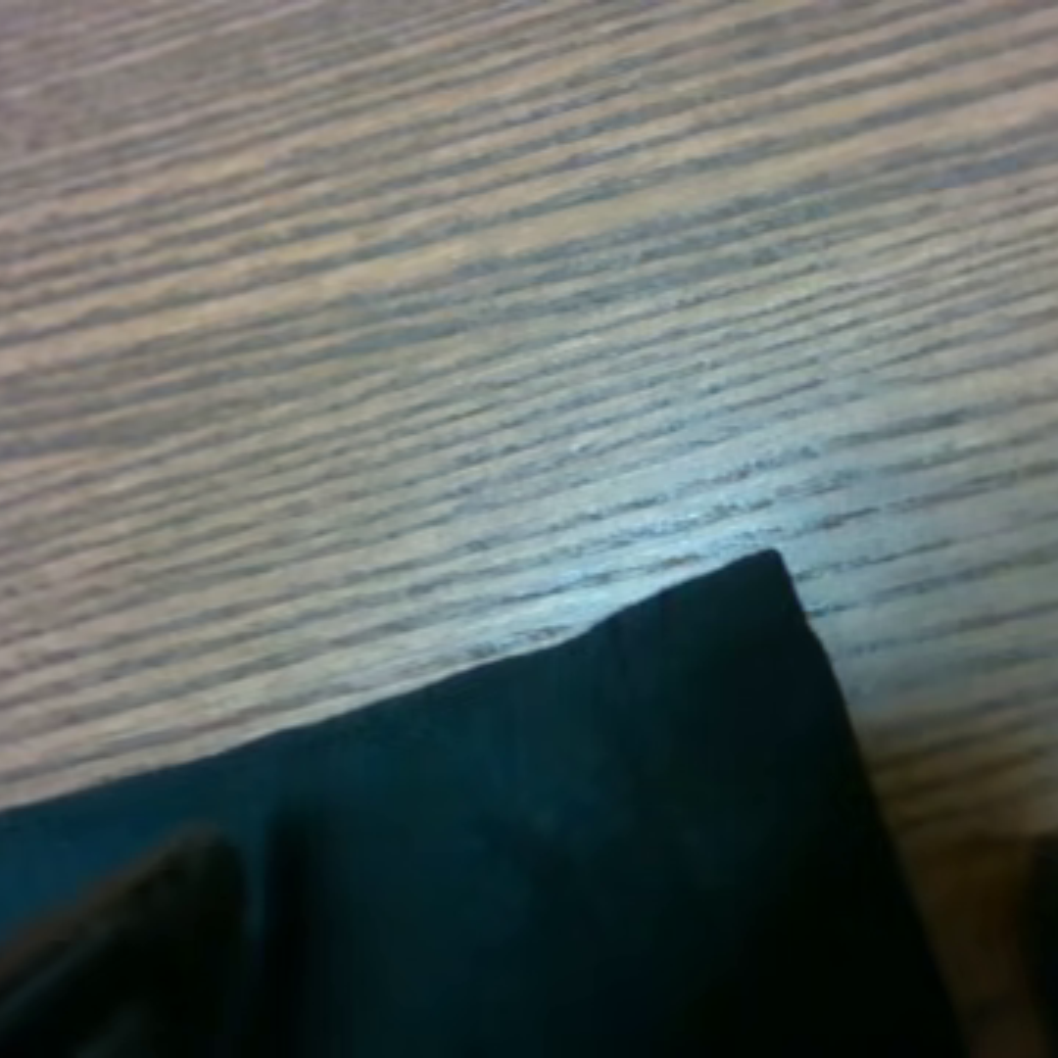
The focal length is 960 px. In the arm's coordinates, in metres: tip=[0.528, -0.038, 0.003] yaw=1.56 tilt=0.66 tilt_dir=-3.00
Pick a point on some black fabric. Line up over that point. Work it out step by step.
Black fabric: pixel (565, 847)
Where the gripper would land: (639, 866)
Gap right in the picture ≈ -0.009 m
Gap up in the picture ≈ 0.002 m
Picture right, in the arm's axes = (cos(yaw), sin(yaw)) = (cos(1.56), sin(1.56)) = (0.011, 1.000)
Picture up, in the arm's axes = (-sin(yaw), cos(yaw)) = (-1.000, 0.011)
Move = gap right × picture right + gap up × picture up = -0.009 × (0.011, 1.000) + 0.002 × (-1.000, 0.011) = (-0.002, -0.009) m
Target = tip + move = (0.528, -0.038) + (-0.002, -0.009) = (0.526, -0.047) m
Length of the move = √((-0.002)² + (-0.009)²) = 0.009 m
Lined up before moving (within 0.02 m)? 0.009 < 0.02, so yes
